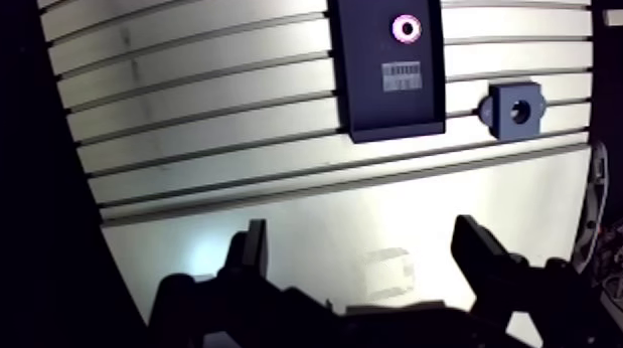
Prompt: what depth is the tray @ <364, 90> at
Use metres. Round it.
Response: It's about 0.47 m away.

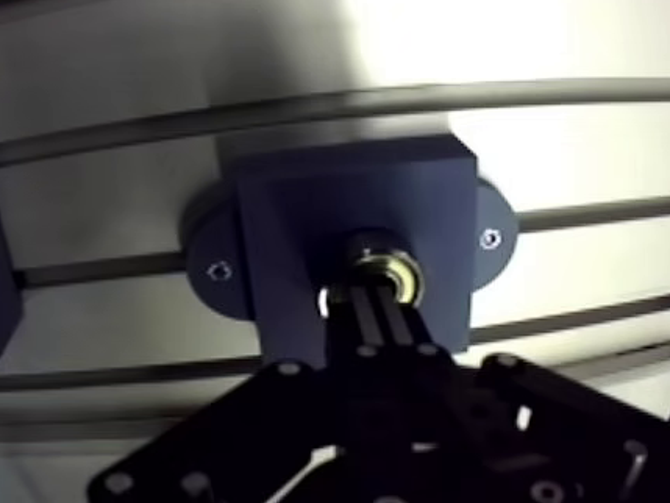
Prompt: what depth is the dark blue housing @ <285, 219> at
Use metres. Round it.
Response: It's about 0.18 m away.

